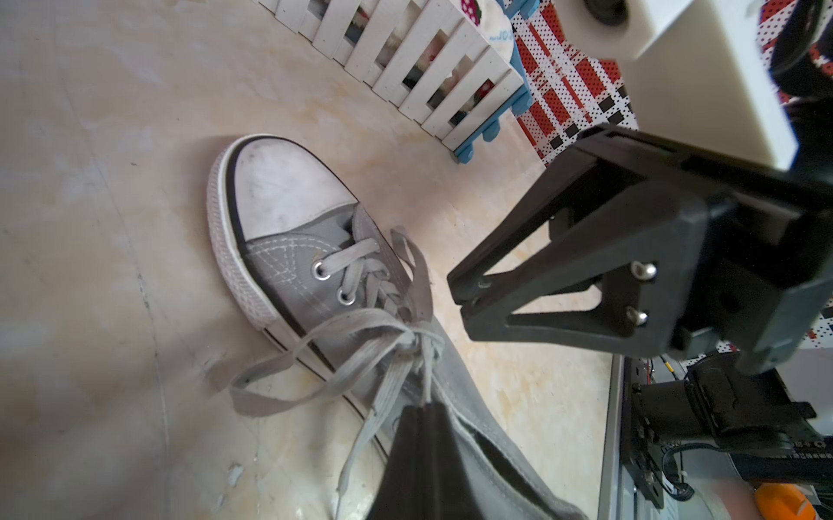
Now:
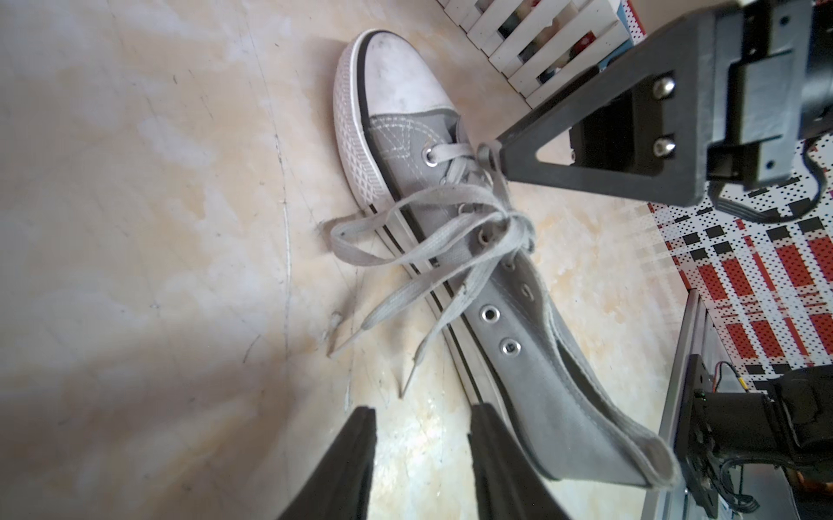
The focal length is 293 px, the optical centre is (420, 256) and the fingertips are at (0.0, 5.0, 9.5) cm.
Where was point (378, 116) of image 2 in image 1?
[255, 240]
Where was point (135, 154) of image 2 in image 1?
out of view
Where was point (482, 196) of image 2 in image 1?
[381, 318]
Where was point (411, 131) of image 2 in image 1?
[295, 250]
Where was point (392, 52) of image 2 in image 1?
[266, 164]
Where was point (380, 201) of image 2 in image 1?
[274, 327]
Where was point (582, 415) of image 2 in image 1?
[507, 507]
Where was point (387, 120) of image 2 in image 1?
[265, 244]
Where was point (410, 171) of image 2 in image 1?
[298, 294]
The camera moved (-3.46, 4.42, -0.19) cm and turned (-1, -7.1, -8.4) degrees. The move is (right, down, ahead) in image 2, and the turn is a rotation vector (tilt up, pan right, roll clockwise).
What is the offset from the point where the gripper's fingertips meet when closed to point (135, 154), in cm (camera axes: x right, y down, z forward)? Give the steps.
In image 1: out of view, so can't triangulate
Estimated depth: about 10.7 cm
Right of the camera: about -10.5 cm
Down from the camera: about -3.5 cm
From the fingertips = (right, down, depth) - fingertips = (-10.5, -3.5, 10.7) - (0.0, 5.0, 9.5) = (-10.5, -8.5, 1.2) cm
Between the fingers? no
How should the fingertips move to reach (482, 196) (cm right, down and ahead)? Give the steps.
In image 1: (381, 318)
Lens distortion: small
Corrected for the turn = (381, 318) rotated by (1, 7.1, 8.4) degrees = (409, 308)
Disparity in y = 308 - 196 = 112 px
Pixels from centre = 308 - 256 = 52 px
Depth = (focal length * move down - pixels from centre * move ahead) / disparity = (293 * 4.42 - 52 * (-0.19)) / 112 = (1295.06 - (-9.88)) / 112 = 1304.94 / 112 = 11.7 cm
Right of the camera = (x - centre x) * depth / focal length = (482 - 420) * 11.7 / 293 = 2.5 cm
Down from the camera = (y - centre y) * depth / focal length = (196 - 256) * 11.7 / 293 = -2.4 cm
From the fingertips = (right, down, depth) - fingertips = (2.5, -2.4, 11.7) - (0.0, 5.0, 9.5) = (2.5, -7.4, 2.2) cm
Between the fingers? no
